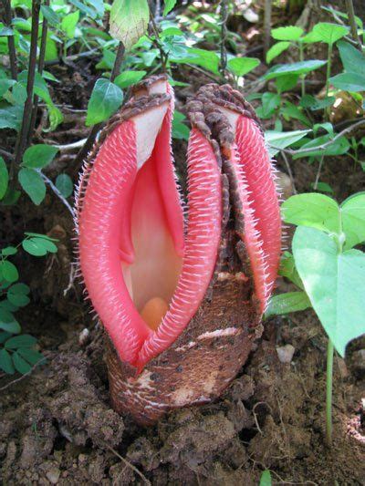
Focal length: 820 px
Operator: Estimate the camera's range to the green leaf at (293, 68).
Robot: 49.7 cm
